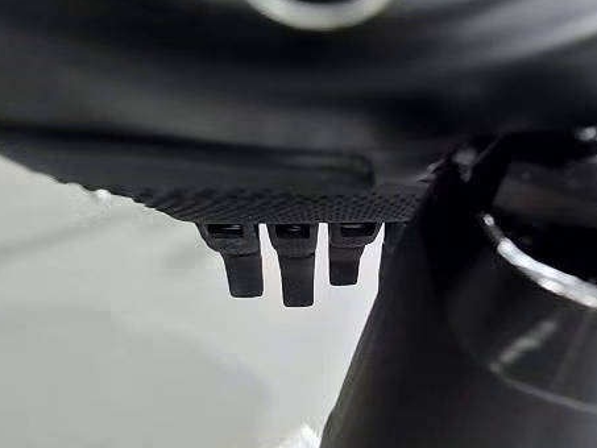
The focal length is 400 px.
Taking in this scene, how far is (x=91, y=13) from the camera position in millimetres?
50

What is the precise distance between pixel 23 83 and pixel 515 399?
0.086 meters

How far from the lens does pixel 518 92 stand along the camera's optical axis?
5.3 cm

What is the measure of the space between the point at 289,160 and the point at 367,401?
5.6 cm

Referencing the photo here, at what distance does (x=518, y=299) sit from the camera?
5.8 centimetres

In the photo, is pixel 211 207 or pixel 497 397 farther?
pixel 211 207

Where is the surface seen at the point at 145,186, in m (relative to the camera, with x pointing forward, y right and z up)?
(0.072, -0.026, 0.006)

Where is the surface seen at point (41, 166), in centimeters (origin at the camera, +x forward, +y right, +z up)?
(6.7, -3.9, 0.8)

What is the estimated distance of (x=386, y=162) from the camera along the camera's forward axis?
0.066m

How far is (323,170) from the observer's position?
6.5 cm

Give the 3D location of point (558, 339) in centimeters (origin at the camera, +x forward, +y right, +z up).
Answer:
(5.7, 4.0, -1.8)

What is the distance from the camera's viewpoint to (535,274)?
5.6 cm

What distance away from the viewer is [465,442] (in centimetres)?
6.8

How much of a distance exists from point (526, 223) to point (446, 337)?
24 mm

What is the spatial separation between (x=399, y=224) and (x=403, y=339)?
3.7 cm

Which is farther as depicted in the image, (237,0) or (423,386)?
(423,386)

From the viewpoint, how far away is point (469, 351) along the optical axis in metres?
0.064

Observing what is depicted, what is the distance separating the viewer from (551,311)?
0.183 ft
